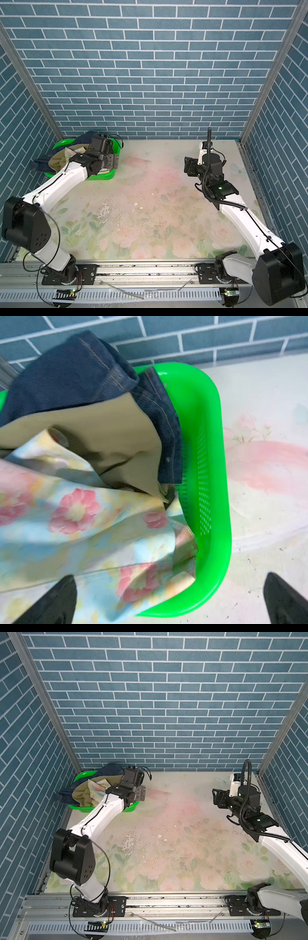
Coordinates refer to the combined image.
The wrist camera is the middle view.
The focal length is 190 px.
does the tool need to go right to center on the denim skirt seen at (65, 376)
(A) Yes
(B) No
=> B
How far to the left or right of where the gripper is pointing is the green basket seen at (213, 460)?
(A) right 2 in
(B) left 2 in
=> A
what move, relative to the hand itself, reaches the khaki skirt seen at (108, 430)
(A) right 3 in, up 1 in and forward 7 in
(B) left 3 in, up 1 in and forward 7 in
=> B
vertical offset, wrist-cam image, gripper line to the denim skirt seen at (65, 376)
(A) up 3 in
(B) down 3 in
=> A
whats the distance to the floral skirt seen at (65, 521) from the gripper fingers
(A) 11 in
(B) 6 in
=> B
